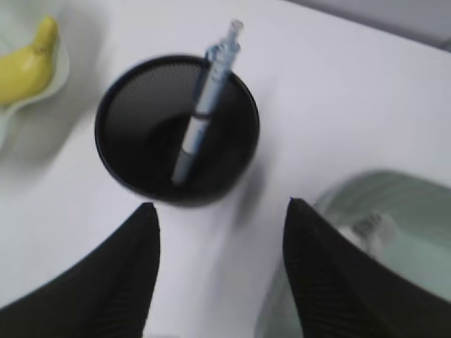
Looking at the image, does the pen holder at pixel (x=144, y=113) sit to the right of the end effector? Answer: nope
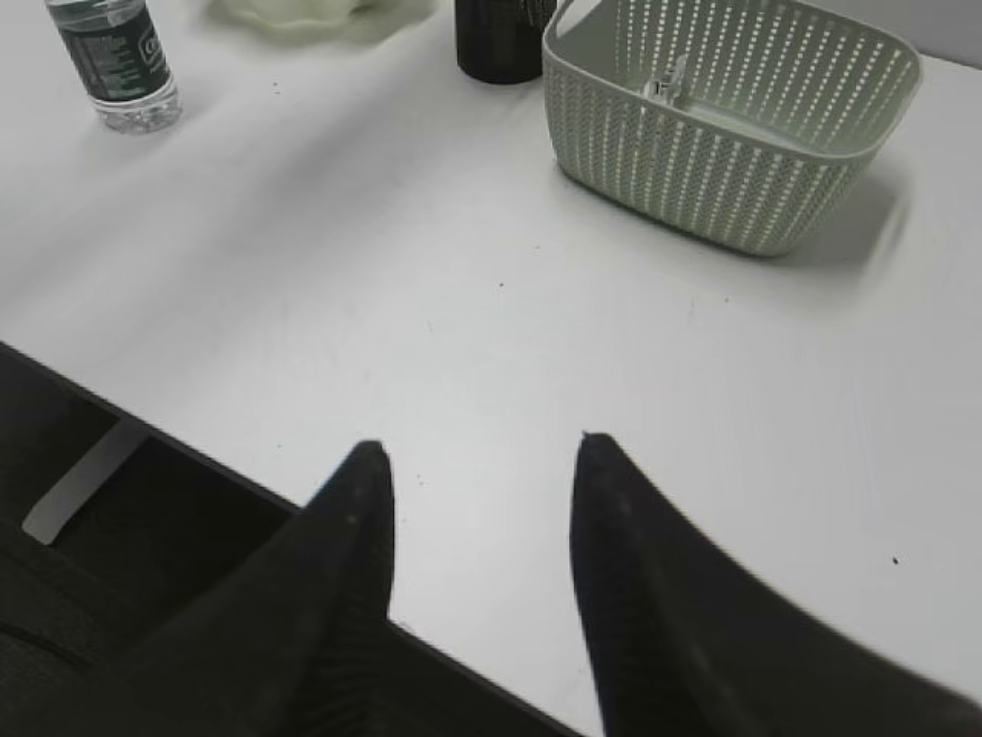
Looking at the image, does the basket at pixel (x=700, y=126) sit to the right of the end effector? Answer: yep
